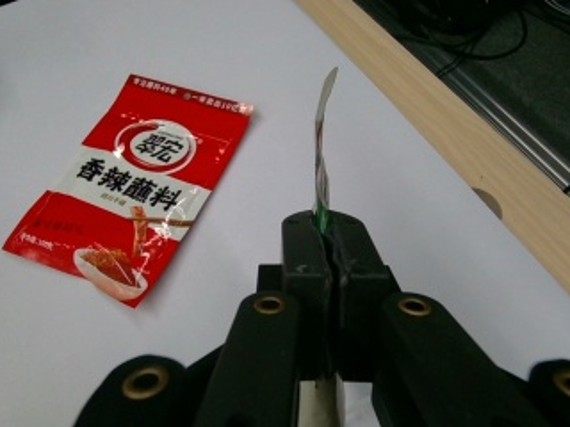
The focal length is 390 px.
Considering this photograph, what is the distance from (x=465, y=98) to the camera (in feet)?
4.210

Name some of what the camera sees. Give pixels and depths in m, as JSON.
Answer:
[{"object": "red packet", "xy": [130, 182], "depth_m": 0.371}]

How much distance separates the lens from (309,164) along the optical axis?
0.384 meters

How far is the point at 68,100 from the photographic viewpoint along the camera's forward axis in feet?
1.424

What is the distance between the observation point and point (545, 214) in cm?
37.9

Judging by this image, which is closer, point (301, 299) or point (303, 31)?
point (301, 299)

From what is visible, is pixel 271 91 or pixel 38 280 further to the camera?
pixel 271 91

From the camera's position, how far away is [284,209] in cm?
36.4

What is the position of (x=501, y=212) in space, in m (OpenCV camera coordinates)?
(0.212, -0.001, 0.380)

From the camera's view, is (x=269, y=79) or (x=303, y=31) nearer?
(x=269, y=79)

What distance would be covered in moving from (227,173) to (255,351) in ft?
1.093

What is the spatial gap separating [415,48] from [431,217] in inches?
48.74

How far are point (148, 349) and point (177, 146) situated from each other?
196 millimetres

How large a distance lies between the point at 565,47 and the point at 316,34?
4.461 feet

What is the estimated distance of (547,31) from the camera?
1399 mm

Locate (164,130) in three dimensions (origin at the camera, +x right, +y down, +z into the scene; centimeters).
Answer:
(-12.6, -8.7, 40.3)

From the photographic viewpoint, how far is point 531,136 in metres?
1.208

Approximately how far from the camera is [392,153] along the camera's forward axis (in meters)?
0.387
